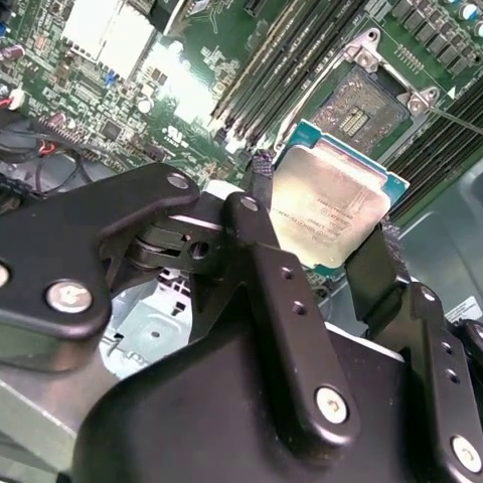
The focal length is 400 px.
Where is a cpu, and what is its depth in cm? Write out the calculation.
Position in the image: (335, 196)
Opposite edges: (272, 171), (370, 232)
Apparent size = √((370 - 272)² + (232 - 171)²) = 115 px
True size ≈ 4.3 cm
Distance = focal length · true size / apparent size = 400 · 4.3 / 115 = 15.0 cm
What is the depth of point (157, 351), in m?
0.299
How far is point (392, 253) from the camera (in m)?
0.138
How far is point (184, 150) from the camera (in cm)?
29.4
